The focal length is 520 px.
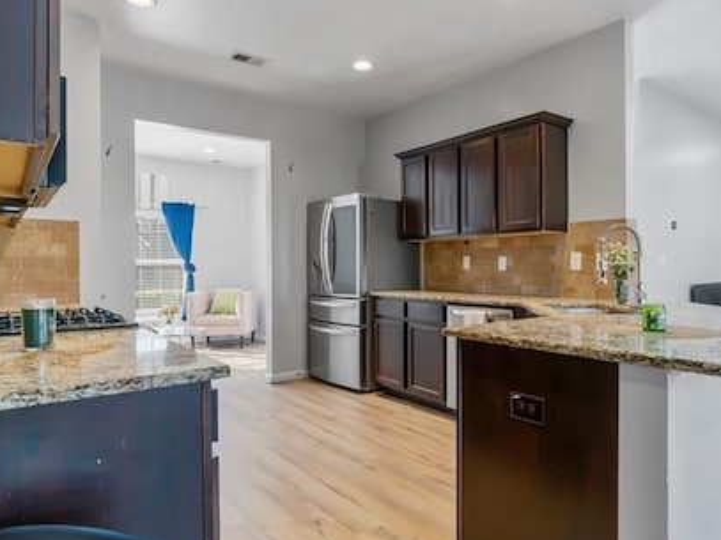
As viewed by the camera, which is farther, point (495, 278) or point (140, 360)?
point (495, 278)

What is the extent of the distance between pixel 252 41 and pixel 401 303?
2259 mm

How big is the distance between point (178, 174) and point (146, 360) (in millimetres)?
6971

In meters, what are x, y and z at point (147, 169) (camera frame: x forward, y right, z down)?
(7.57, -2.94, -1.42)

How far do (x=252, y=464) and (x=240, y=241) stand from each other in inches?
223

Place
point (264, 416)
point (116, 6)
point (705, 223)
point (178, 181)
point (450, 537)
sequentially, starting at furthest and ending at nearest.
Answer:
1. point (178, 181)
2. point (705, 223)
3. point (264, 416)
4. point (116, 6)
5. point (450, 537)

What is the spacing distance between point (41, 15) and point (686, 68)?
4.55 m

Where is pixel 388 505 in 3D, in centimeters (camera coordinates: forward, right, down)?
(244, 14, 109)

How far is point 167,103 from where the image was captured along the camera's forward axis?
4490mm

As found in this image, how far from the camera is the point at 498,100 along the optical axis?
4103 millimetres

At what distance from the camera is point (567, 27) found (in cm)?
331

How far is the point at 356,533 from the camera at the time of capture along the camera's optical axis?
2.20 m

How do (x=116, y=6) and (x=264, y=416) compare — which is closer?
(x=116, y=6)

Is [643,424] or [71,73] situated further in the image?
[71,73]

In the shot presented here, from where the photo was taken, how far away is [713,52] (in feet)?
12.0

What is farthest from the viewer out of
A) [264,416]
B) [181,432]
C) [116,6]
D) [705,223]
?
[705,223]

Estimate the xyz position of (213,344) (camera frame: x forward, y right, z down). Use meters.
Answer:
(7.61, -2.04, 1.04)

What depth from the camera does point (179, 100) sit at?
455 centimetres

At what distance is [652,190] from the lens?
4235 millimetres

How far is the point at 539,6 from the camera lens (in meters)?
3.05

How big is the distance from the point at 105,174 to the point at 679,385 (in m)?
4.09

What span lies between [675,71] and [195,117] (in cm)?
408

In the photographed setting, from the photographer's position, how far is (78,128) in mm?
3248
